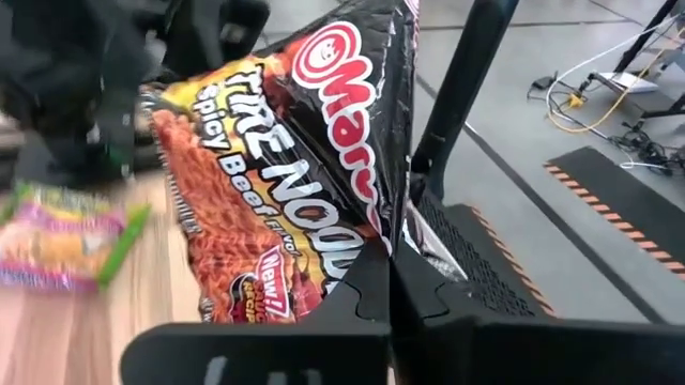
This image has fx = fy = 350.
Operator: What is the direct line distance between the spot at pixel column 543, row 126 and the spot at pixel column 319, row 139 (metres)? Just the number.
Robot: 2.59
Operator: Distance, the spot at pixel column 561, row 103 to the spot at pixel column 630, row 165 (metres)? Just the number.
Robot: 0.66
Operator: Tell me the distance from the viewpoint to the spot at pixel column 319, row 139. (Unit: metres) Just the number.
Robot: 0.11
